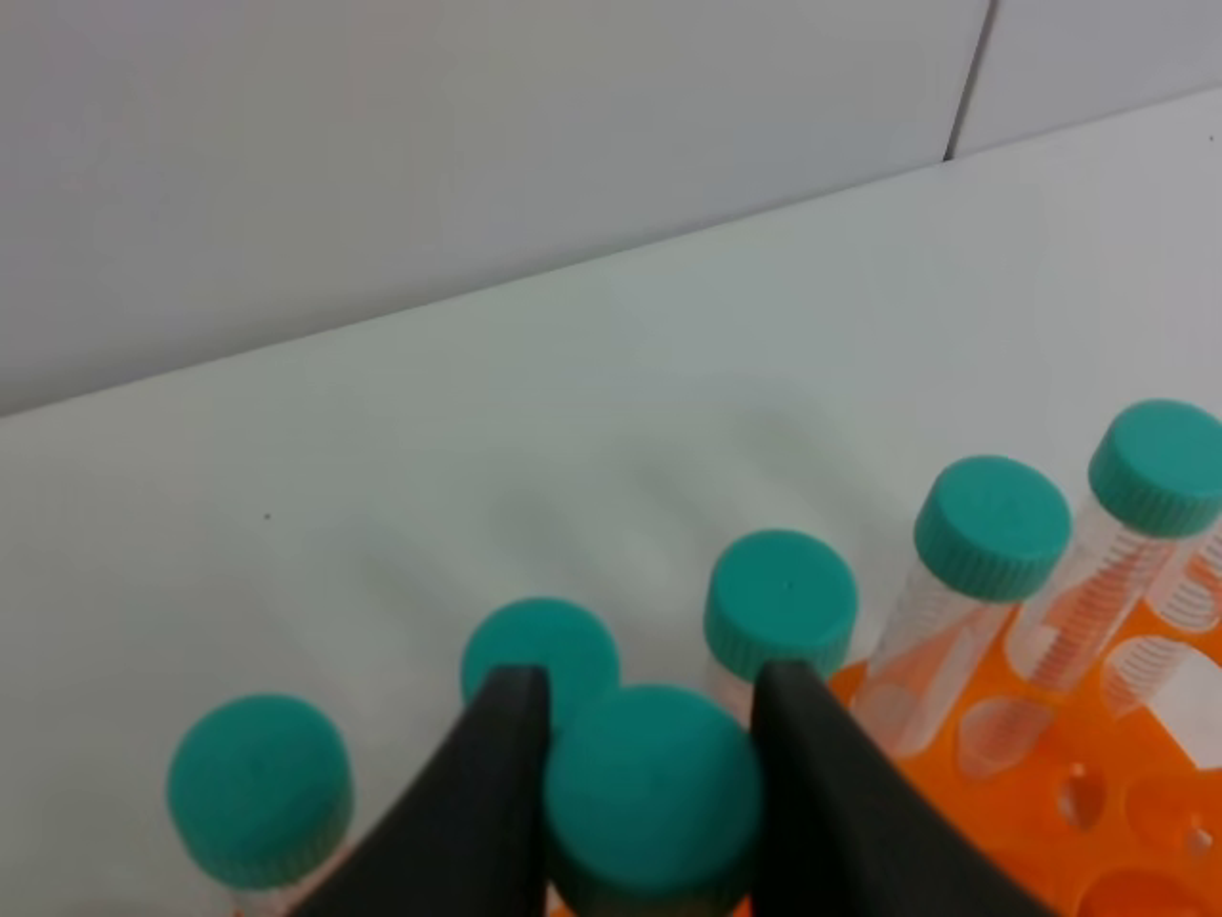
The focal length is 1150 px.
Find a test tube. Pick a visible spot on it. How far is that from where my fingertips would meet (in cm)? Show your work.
Where the fingertips would meet: at (654, 747), depth ~ 12.4 cm
Test tube: at (653, 799), depth ~ 10.2 cm
Forward = object depth - fingertip depth = 10.2 - 12.4 = -2.2 cm
Right of the fingertips ~ -0.1 cm
Down from the fingertips ~ -0.1 cm
Distance = sqrt(forward**2 + right**2 + down**2) = sqrt((-2.2)**2 + (-0.1)**2 + (-0.1)**2) = 2.2 cm
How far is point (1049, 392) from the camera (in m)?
0.377
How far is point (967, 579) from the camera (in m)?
0.174
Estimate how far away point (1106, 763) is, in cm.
23.3
